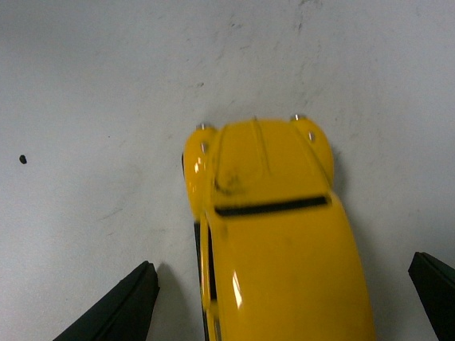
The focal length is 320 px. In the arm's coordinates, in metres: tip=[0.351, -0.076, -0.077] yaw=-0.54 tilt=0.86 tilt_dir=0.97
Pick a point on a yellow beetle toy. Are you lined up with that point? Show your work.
Yellow beetle toy: at (276, 247)
Where the gripper would land if lowered vertically: (269, 266)
Gap right in the picture ≈ -0.002 m
Gap up in the picture ≈ 0.003 m
Picture right, in the arm's axes = (cos(yaw), sin(yaw)) = (cos(-0.54), sin(-0.54)) = (0.858, -0.514)
Picture up, in the arm's axes = (-sin(yaw), cos(yaw)) = (0.514, 0.858)
Move = gap right × picture right + gap up × picture up = -0.002 × (0.858, -0.514) + 0.003 × (0.514, 0.858) = (0.000, 0.004) m
Target = tip + move = (0.351, -0.076) + (0.000, 0.004) = (0.351, -0.072) m
Distance to move = √(0.000² + 0.004²) = 0.004 m
Lined up (within 0.02 m)? 0.004 < 0.02, so yes
